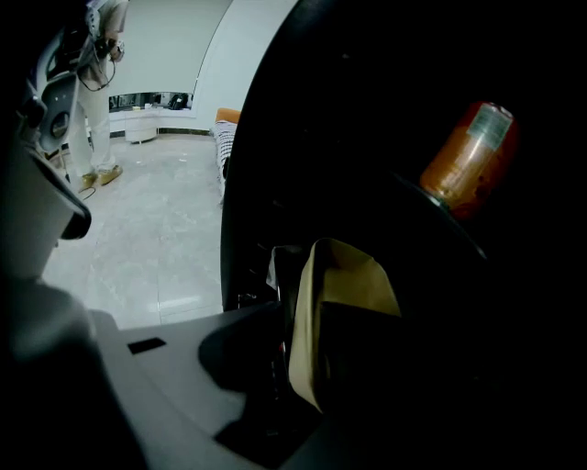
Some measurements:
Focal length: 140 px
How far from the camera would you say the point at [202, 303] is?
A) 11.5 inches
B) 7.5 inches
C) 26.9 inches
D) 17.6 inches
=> D
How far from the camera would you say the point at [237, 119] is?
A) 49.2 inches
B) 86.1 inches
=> A
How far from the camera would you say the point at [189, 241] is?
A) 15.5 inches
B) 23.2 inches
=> B
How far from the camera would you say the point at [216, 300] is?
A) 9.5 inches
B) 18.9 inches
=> B
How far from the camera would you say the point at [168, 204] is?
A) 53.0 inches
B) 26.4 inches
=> B
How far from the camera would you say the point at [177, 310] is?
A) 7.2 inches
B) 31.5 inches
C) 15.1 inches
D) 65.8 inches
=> C
